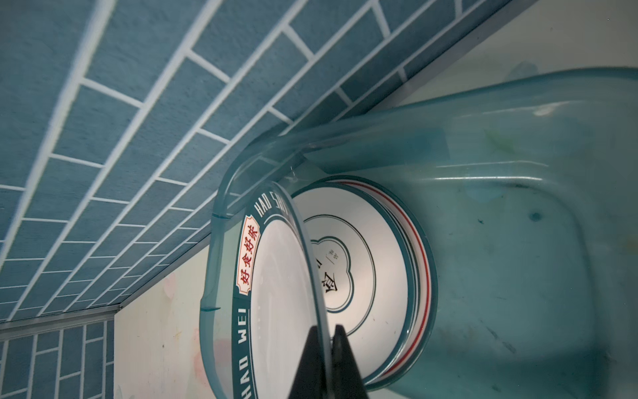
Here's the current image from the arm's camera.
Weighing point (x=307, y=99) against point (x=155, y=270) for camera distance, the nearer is point (x=307, y=99).
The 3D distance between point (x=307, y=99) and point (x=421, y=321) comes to 22.7 cm.
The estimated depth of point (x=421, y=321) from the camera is 18.5 cm.
